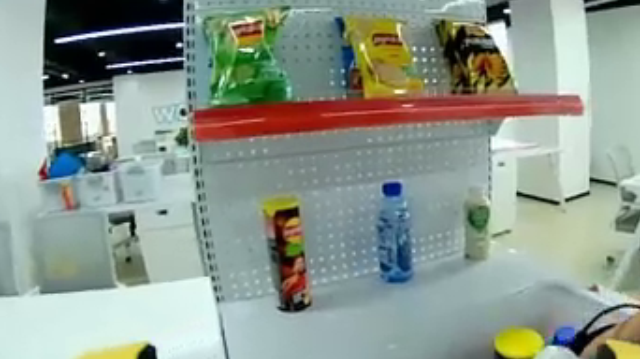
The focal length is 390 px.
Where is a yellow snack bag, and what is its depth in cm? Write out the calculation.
Position in the image: (378, 45)
Edge pixels: (356, 63), (408, 47)
Apparent size = √((408 - 356)² + (63 - 47)²) = 54 px
Actual size ≈ 10.1 cm
Distance = focal length × actual size / apparent size = 390 × 10.1 / 54 = 72.9 cm
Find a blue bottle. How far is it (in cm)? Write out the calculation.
Position in the image: (395, 264)
Edge pixels: (395, 182), (395, 281)
Apparent size = 281 - 182 = 99 px
Actual size ≈ 20.8 cm
Distance = focal length × actual size / apparent size = 390 × 20.8 / 99 = 81.9 cm
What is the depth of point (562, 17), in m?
4.06
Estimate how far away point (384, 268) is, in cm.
80.4
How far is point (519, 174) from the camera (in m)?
4.64
